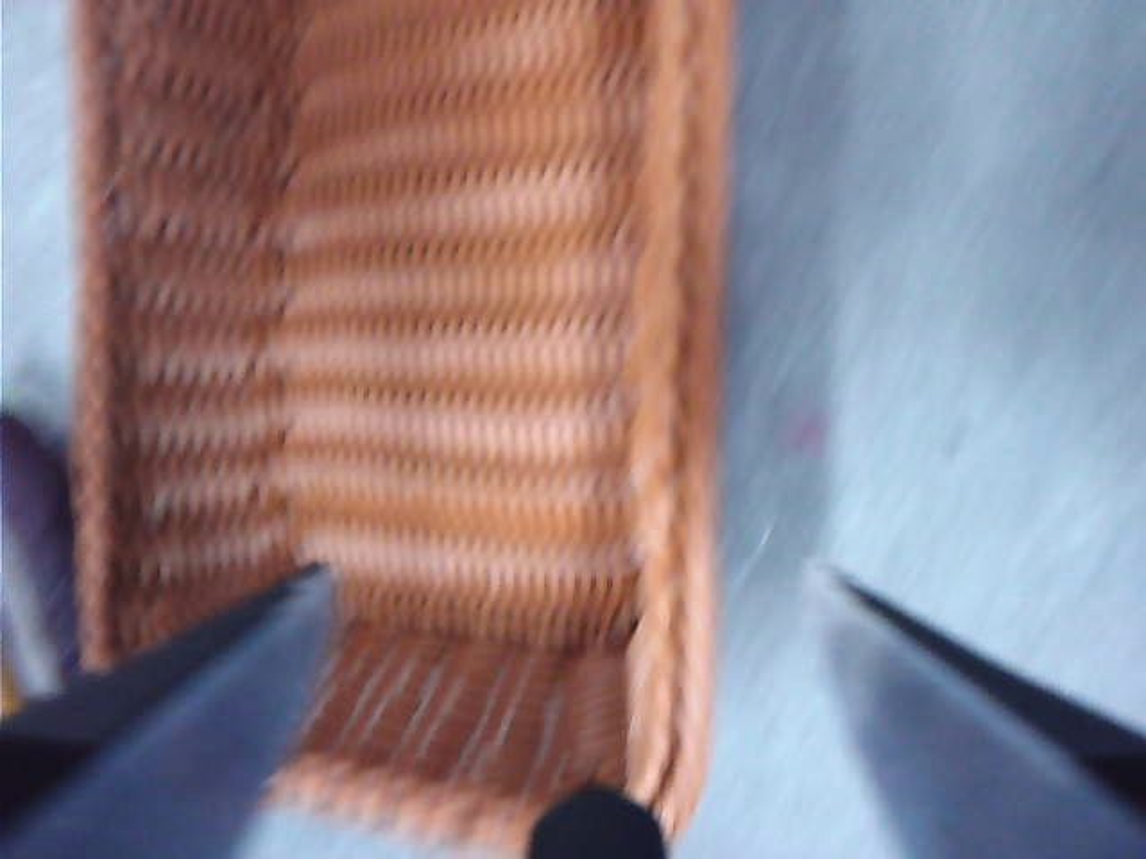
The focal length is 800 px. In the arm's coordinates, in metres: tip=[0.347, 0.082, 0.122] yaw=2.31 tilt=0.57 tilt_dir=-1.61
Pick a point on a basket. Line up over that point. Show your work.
Basket: at (400, 314)
Going straight down, the gripper lands at: (694, 542)
Gap right in the image ≈ -0.111 m
Gap up in the image ≈ 0.064 m
Image right, in the arm's axes = (cos(yaw), sin(yaw)) = (cos(2.31), sin(2.31)) = (-0.674, 0.739)
Image up, in the arm's axes = (-sin(yaw), cos(yaw)) = (-0.739, -0.674)
Move = gap right * image right + gap up * image up = -0.111 * (-0.674, 0.739) + 0.064 * (-0.739, -0.674) = (0.028, -0.125) m
Goal = tip + move = (0.347, 0.082) + (0.028, -0.125) = (0.375, -0.043) m
Length of the move = sqrt(0.028^2 + (-0.125)^2) = 0.128 m
Already lined up (within 0.02 m)? 0.128 >= 0.02, so no
